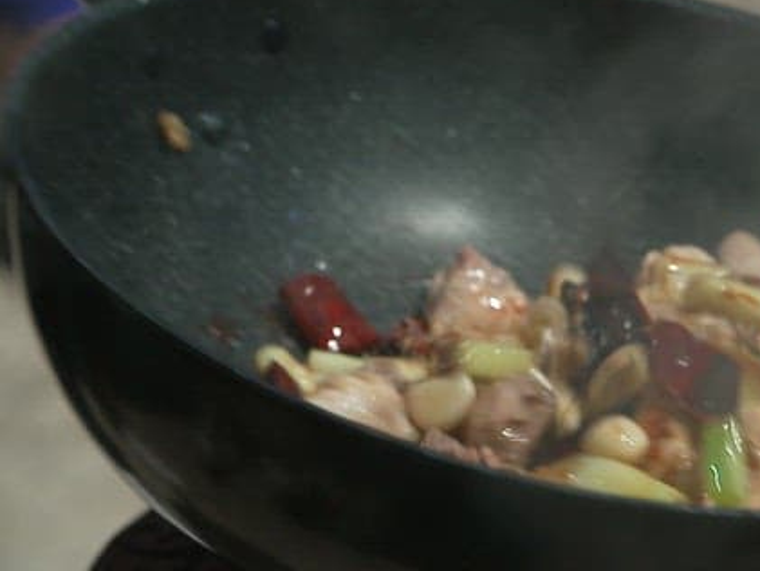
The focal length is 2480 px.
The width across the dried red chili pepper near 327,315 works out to 18 mm.
